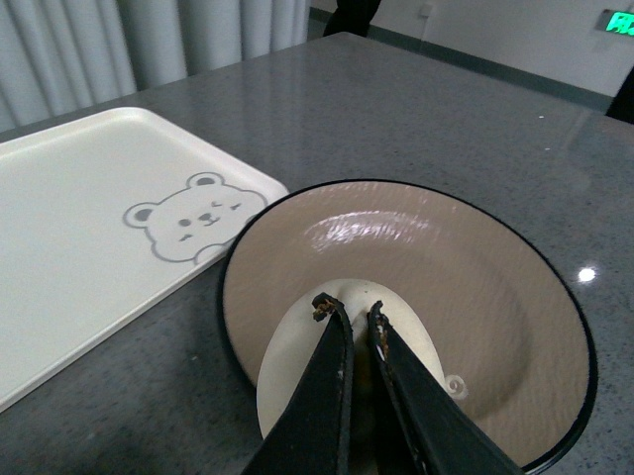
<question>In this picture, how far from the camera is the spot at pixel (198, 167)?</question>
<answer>416 mm</answer>
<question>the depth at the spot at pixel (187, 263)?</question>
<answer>311 mm</answer>
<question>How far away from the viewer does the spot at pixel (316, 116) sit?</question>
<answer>532 mm</answer>
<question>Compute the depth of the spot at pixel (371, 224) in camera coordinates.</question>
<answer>316 mm</answer>
